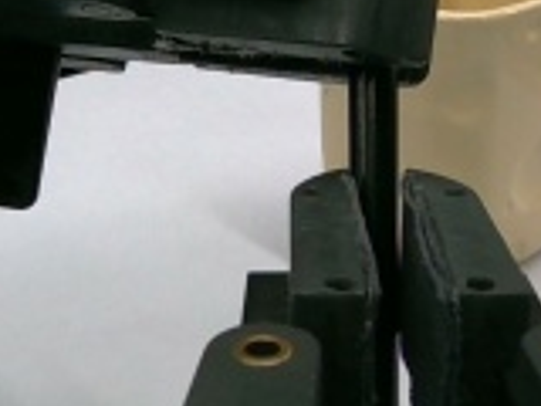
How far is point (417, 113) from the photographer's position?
0.24 metres

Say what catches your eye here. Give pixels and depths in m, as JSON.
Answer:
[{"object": "cup", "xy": [512, 89], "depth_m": 0.238}]

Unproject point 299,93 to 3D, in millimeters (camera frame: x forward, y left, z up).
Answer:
(492, -20, 74)

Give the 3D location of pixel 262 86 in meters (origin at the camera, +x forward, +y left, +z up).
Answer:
(0.505, 0.005, 0.080)

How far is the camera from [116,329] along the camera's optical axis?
276 mm

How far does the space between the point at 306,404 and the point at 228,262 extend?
25.1cm

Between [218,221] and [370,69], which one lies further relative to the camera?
[218,221]

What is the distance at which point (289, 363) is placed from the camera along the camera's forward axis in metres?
0.07

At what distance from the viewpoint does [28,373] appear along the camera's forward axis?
257 millimetres

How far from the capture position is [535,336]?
7.1 centimetres

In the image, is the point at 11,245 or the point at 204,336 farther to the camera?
the point at 11,245

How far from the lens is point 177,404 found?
240mm

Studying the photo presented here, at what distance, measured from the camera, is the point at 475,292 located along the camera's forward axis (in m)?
0.07

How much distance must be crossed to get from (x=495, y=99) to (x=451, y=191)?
0.495 ft

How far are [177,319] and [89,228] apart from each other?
87mm

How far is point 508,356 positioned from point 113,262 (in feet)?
0.85

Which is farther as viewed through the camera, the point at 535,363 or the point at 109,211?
the point at 109,211

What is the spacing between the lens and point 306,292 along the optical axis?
7.3 cm
